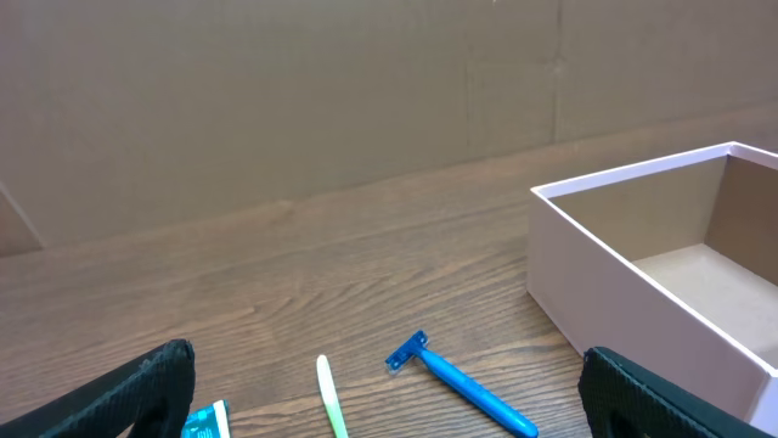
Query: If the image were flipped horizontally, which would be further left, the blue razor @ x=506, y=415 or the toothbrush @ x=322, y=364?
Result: The blue razor.
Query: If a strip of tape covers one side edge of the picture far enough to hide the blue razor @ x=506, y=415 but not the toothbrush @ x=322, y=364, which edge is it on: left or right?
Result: Right.
